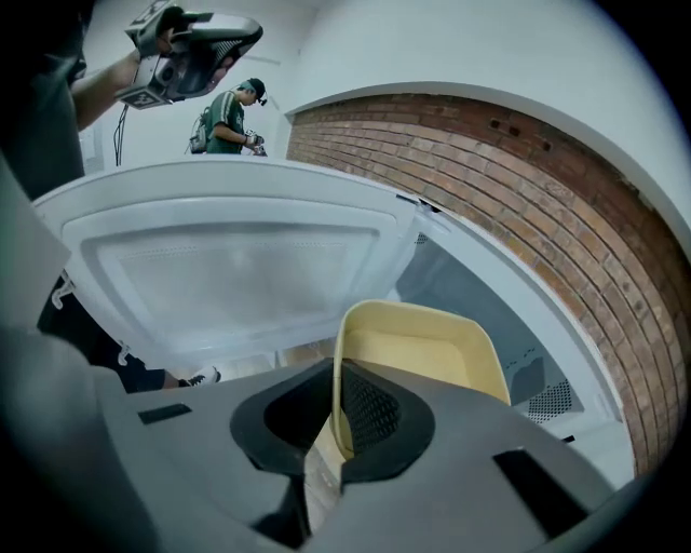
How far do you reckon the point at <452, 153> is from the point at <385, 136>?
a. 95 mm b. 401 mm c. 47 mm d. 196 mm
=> b
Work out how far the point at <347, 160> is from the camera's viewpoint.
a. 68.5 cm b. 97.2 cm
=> b
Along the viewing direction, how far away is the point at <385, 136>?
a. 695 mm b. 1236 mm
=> a
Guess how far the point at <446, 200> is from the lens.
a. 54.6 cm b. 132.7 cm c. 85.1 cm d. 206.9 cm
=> a
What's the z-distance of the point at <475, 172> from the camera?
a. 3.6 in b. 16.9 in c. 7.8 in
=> b
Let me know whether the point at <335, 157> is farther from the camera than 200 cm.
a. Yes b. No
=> b
